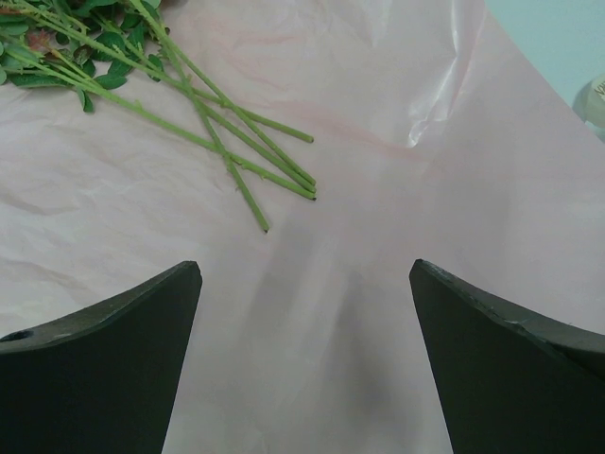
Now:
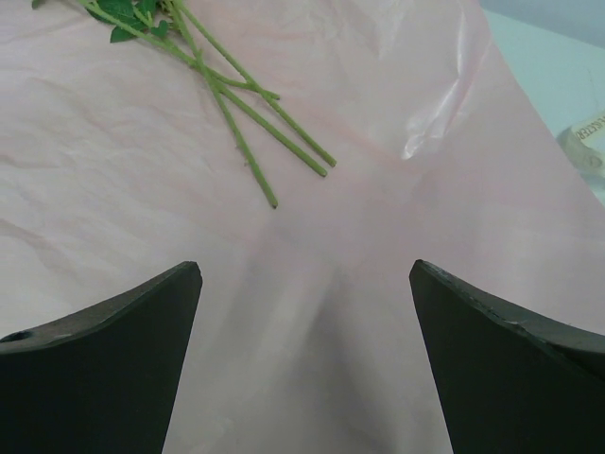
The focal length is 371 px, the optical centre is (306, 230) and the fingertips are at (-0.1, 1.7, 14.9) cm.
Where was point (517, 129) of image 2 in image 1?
[525, 99]
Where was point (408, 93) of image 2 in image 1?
[406, 79]
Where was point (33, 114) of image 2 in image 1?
[52, 161]
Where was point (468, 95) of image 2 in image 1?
[468, 71]
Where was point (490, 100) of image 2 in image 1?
[492, 73]
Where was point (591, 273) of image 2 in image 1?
out of view
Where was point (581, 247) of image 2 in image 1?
out of view
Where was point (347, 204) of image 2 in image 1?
[355, 204]
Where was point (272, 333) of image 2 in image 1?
[293, 342]
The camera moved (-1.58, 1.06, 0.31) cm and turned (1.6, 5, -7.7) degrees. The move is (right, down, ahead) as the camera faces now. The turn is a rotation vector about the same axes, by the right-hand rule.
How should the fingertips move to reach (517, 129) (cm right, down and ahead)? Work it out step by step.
Match in image 1: (525, 99)
Lens distortion: small
Without the rotation = (525, 99) rotated by (-1.6, -5, 7.7) degrees = (496, 143)
Parallax in x = 496 - 517 = -21 px
Pixels from centre = 496 - 306 = 190 px
Depth = (focal length * move right - pixels from centre * move ahead) / parallax = (371 * (-1.58) - 190 * 0.31) / (-21) = (-586.18 - 58.9) / (-21) = -645.08 / (-21) = 30.7 cm
Right of the camera ≈ 17.7 cm
Down from the camera ≈ -8.5 cm
Offset = (right, down, depth) - fingertips = (17.7, -8.5, 30.7) - (-0.1, 1.7, 14.9) = (17.8, -10.2, 15.8) cm
Between the fingers? no
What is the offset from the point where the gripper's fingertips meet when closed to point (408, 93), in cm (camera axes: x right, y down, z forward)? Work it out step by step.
Match in image 1: (406, 79)
Lens distortion: small
Without the rotation = (406, 79) rotated by (-1.6, -5, 7.7) degrees = (389, 106)
Parallax in x = 389 - 408 = -19 px
Pixels from centre = 389 - 306 = 83 px
Depth = (focal length * move right - pixels from centre * move ahead) / parallax = (371 * (-1.58) - 83 * 0.31) / (-19) = (-586.18 - 25.73) / (-19) = -611.91 / (-19) = 32.2 cm
Right of the camera = (x - centre x) * depth / focal length = (408 - 306) * 32.2 / 371 = 8.9 cm
Down from the camera = (y - centre y) * depth / focal length = (93 - 230) * 32.2 / 371 = -11.9 cm
Offset = (right, down, depth) - fingertips = (8.9, -11.9, 32.2) - (-0.1, 1.7, 14.9) = (9.0, -13.6, 17.3) cm
Between the fingers? no
